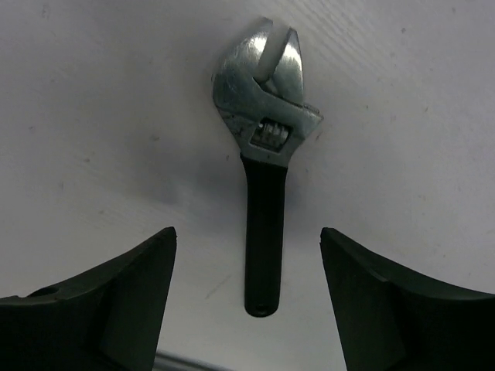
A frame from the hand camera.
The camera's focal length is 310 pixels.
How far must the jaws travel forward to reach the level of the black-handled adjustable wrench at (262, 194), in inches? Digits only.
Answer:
0.8
